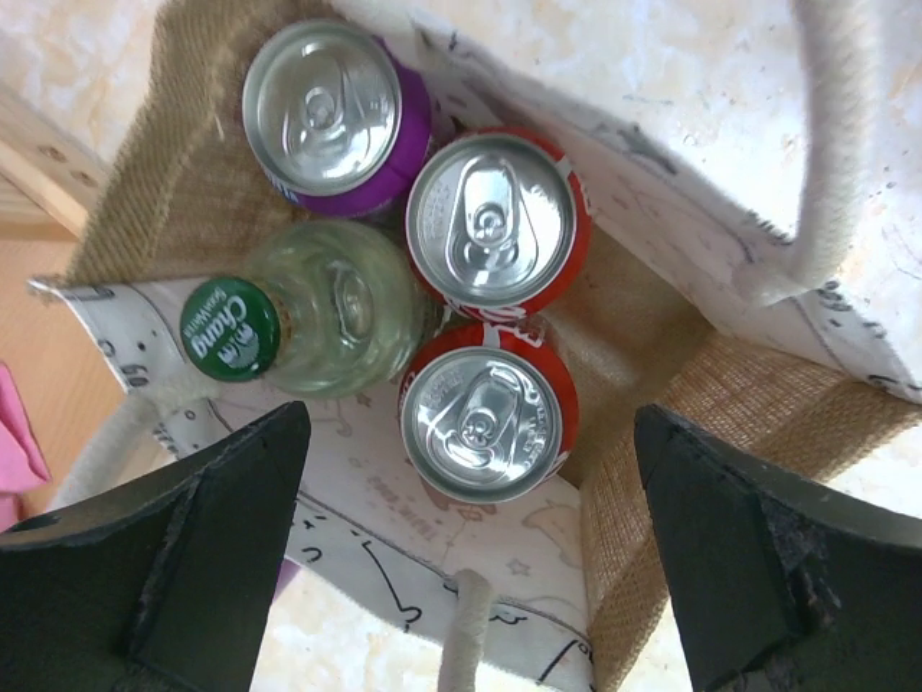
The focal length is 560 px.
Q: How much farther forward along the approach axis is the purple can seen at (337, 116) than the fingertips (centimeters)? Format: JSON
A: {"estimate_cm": 9}
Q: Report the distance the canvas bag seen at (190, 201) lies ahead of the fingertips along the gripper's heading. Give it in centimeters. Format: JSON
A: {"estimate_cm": 8}
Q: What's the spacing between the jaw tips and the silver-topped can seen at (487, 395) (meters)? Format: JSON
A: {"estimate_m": 0.03}
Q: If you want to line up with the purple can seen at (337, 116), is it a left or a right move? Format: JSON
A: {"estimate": "left"}
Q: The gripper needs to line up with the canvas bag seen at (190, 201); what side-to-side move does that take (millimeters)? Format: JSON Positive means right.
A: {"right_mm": -95}
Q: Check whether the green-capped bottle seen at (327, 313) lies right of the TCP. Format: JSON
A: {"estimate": false}
